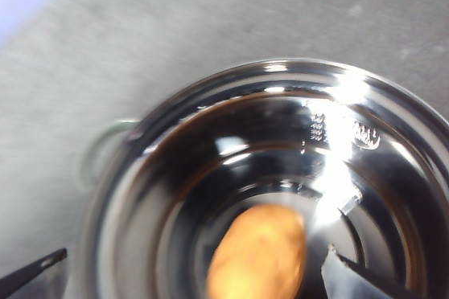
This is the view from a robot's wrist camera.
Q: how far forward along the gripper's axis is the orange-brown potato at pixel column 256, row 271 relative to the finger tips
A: Along where the gripper points, the separation between its tips and the orange-brown potato at pixel column 256, row 271 is 76 mm.
